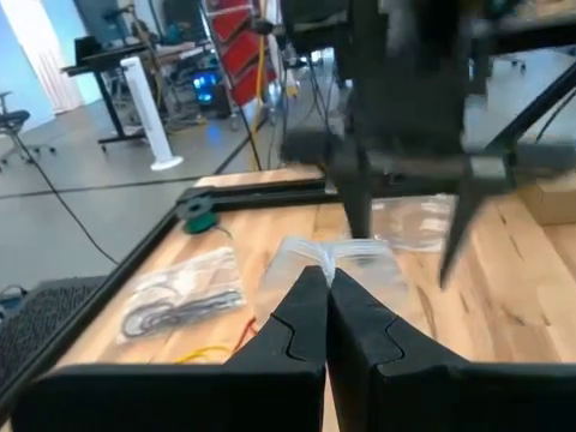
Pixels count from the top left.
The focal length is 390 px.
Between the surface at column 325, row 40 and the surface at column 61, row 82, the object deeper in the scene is the surface at column 61, row 82.
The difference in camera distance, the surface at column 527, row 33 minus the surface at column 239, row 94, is -2.82 m.
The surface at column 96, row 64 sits 3.65 m from the camera.
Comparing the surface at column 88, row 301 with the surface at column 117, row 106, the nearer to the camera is the surface at column 88, row 301.
